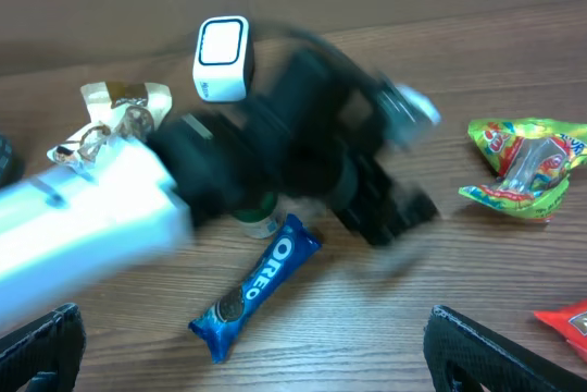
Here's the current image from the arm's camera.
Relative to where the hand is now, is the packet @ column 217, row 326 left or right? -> Left.
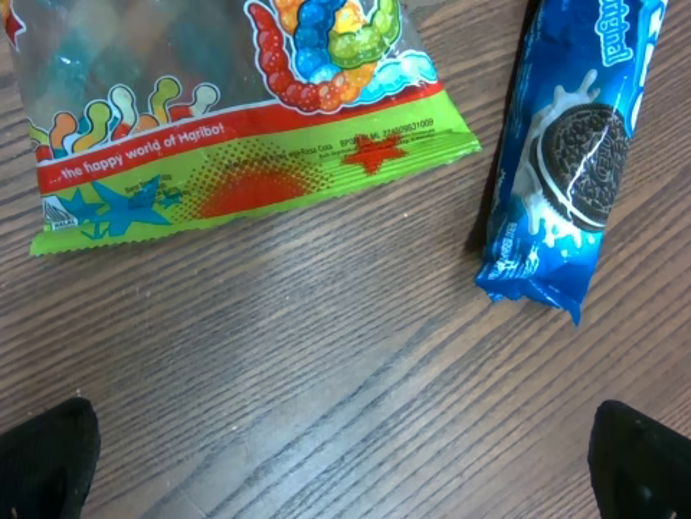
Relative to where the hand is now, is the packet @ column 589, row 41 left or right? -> Right.
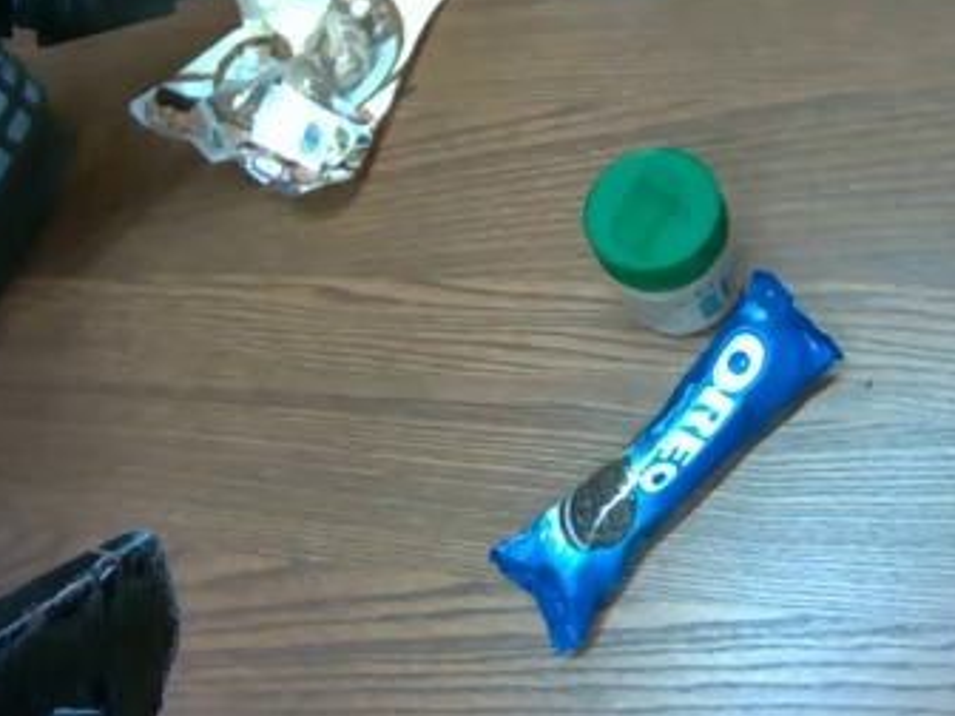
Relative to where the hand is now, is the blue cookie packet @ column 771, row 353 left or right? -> Right.
